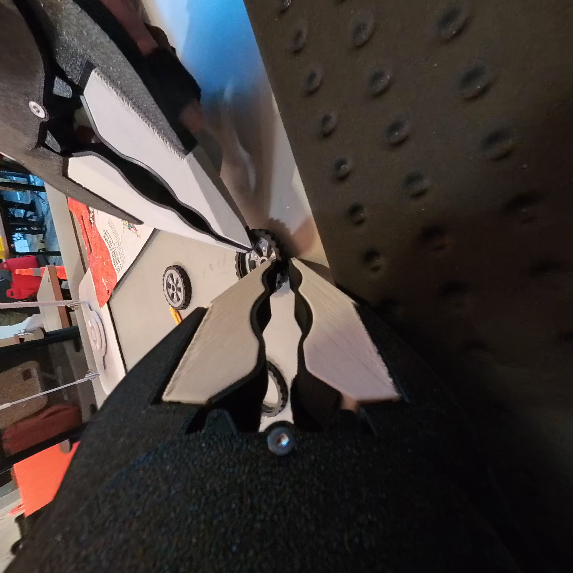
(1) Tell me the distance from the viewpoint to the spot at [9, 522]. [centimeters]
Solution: I'd say 289.1 cm.
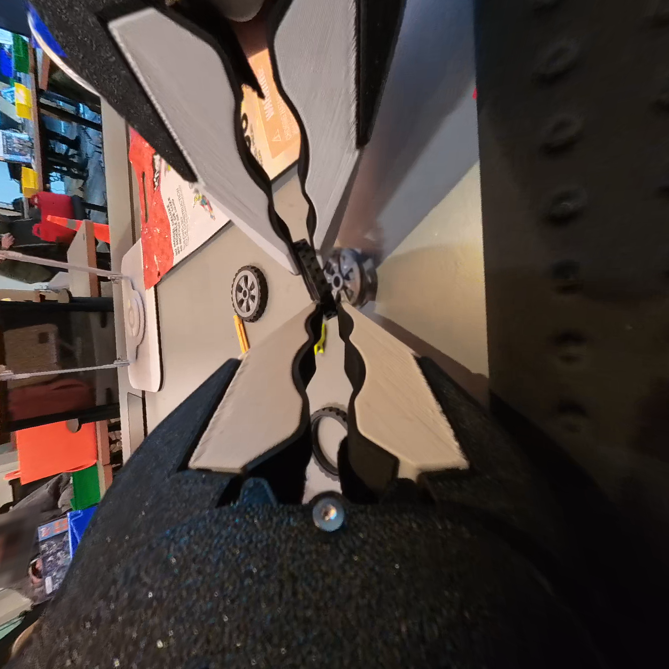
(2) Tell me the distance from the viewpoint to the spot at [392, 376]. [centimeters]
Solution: I'd say 8.7 cm.
